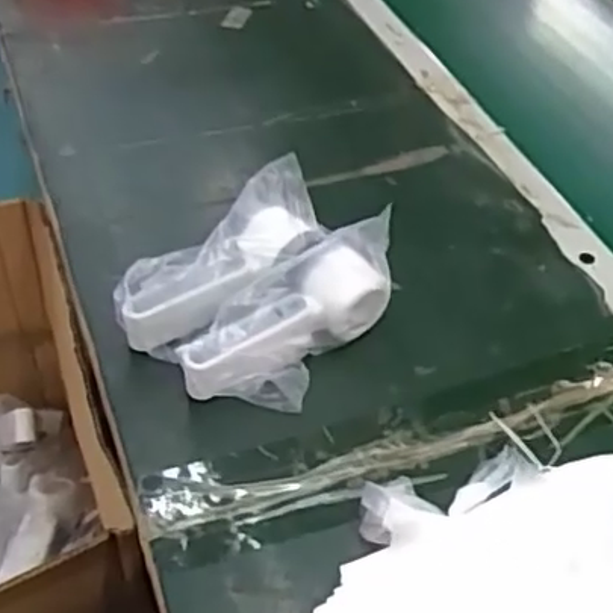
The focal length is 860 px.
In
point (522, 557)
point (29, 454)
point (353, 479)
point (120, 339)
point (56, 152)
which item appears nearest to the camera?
point (522, 557)

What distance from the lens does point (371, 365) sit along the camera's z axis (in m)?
0.648

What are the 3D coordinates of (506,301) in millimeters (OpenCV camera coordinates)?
(162, -4, 699)

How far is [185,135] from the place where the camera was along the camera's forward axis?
0.842 m

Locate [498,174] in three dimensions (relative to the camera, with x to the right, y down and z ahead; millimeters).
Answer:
(180, -123, 809)

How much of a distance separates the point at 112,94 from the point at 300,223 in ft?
1.083

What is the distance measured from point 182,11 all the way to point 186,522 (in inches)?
25.98

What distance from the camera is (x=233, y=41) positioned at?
96.9 centimetres

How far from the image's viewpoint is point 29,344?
1060mm

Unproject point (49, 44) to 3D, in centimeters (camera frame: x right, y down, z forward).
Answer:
(-27.4, -27.9, 91.7)

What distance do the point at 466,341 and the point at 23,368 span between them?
0.637 m

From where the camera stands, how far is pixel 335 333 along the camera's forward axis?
0.630 meters

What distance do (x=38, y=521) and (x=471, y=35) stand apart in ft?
4.310

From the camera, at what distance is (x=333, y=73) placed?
0.926 metres

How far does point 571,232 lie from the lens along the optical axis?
0.771 meters

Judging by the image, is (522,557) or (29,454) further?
(29,454)

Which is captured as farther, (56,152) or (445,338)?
(56,152)

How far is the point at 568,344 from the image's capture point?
26.22 inches

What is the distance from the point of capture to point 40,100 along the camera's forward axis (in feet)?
2.865

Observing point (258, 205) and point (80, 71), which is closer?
point (258, 205)

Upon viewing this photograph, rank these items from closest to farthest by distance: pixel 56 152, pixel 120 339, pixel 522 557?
1. pixel 522 557
2. pixel 120 339
3. pixel 56 152

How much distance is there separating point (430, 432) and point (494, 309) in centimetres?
13.7

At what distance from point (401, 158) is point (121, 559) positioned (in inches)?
17.41
